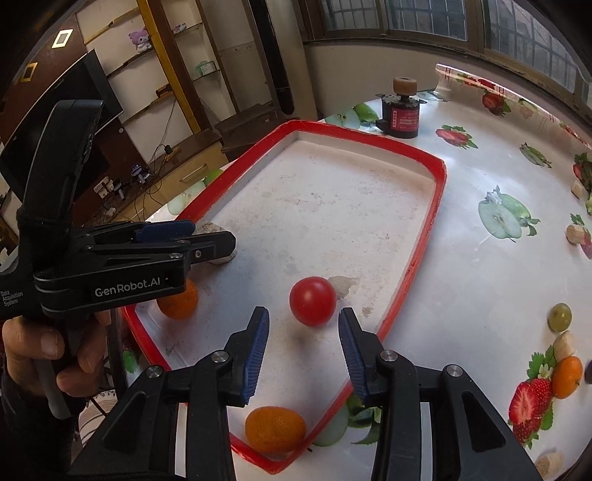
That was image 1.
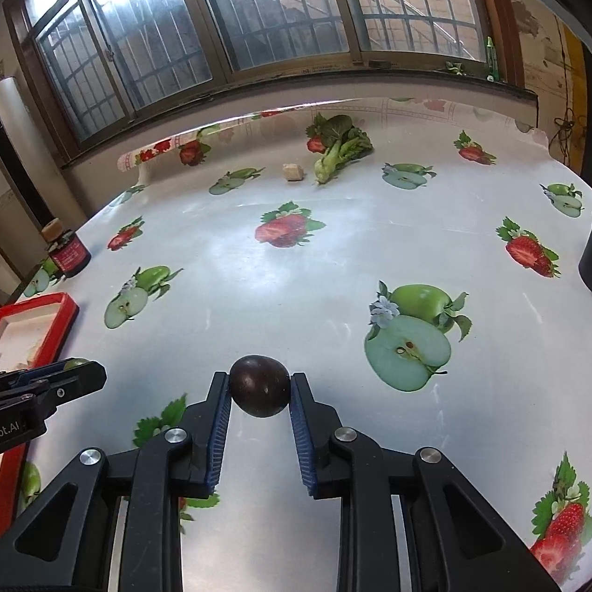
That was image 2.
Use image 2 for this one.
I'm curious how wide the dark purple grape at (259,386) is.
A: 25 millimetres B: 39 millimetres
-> A
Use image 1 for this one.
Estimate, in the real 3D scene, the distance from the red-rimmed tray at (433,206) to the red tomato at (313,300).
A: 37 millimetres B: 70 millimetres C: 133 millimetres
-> C
